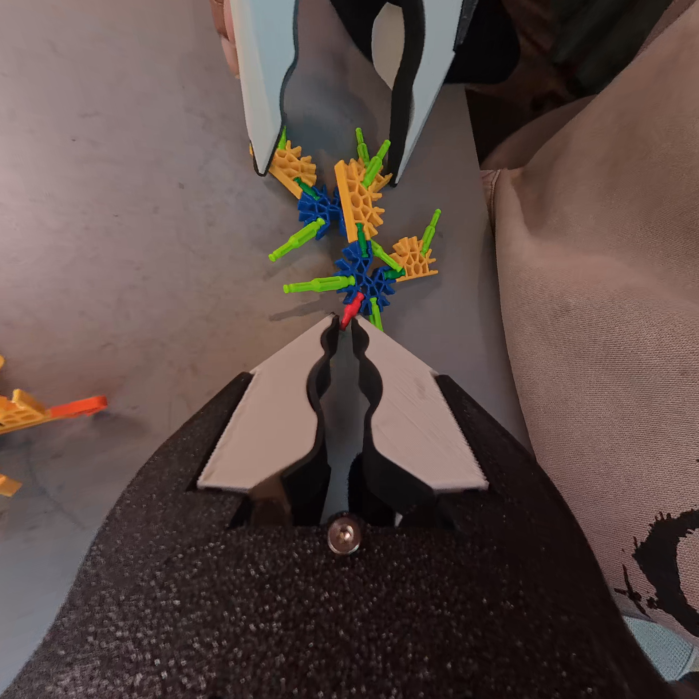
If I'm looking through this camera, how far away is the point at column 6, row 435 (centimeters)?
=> 10.4
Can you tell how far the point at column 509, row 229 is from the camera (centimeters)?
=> 20.0
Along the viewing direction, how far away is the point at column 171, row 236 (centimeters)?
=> 13.8
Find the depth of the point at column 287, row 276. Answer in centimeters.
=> 15.5
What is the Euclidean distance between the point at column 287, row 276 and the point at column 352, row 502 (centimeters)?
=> 11.8
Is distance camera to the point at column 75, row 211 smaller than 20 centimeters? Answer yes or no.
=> Yes
